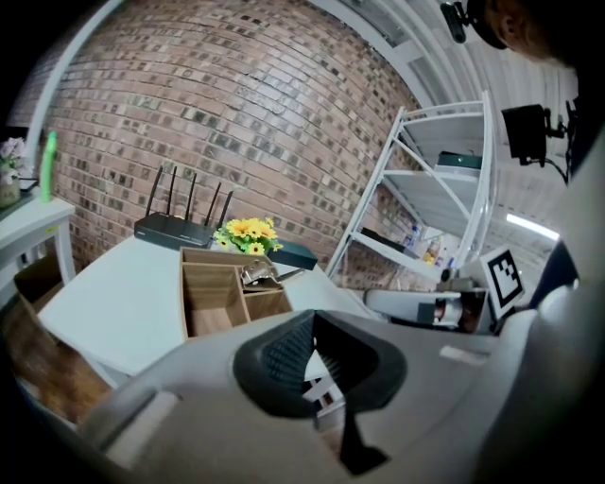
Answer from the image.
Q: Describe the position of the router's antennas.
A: Raised, pointing upward
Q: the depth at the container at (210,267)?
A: approx. 0.213 meters
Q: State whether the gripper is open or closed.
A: The gripper is open.
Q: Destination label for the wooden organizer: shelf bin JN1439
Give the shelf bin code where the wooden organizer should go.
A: The wooden organizer should go to shelf bin JN1439.
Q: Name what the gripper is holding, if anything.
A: Nothing
